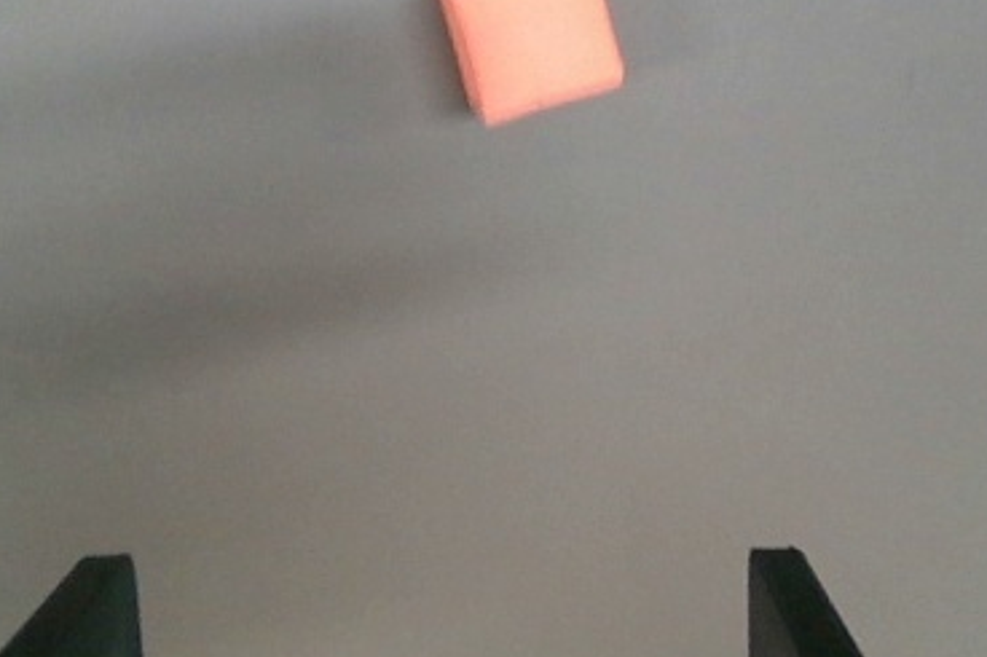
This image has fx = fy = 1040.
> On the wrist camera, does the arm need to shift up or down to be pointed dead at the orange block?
up
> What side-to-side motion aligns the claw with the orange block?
right: 2 cm
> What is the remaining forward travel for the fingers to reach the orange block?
28 cm
